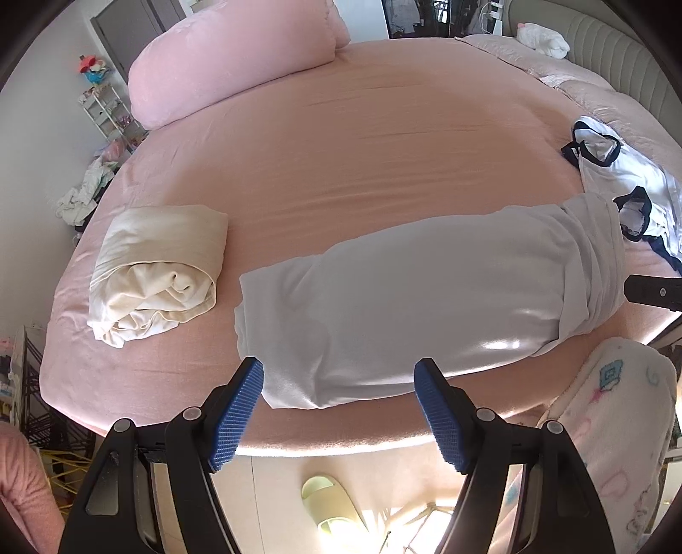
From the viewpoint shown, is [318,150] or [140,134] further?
[140,134]

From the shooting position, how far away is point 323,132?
0.360 meters

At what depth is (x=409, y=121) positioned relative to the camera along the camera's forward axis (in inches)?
13.13

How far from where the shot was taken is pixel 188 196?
365 millimetres

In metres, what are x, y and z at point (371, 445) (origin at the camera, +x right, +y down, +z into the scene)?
(0.024, 0.109, 0.160)

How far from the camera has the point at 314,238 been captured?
0.253m

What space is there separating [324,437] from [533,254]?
195 millimetres

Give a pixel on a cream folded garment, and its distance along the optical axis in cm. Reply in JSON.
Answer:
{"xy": [158, 269], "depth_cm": 18.4}

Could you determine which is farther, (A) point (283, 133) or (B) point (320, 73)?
(B) point (320, 73)

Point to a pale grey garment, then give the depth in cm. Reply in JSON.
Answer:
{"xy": [426, 298], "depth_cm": 14.9}

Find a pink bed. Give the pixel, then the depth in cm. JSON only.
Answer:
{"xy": [350, 141], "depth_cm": 33.0}

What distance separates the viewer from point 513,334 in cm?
13.5

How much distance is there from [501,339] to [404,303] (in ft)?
0.218

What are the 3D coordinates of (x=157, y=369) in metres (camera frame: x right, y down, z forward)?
(-0.189, 0.083, 0.220)

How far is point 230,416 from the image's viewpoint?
7.5 centimetres

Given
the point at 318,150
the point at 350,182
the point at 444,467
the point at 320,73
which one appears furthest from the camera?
the point at 320,73

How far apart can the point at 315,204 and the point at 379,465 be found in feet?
1.793

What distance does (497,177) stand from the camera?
0.245 m

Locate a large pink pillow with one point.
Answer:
(230, 56)

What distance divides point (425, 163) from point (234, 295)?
26.1 cm

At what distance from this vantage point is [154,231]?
0.695 ft
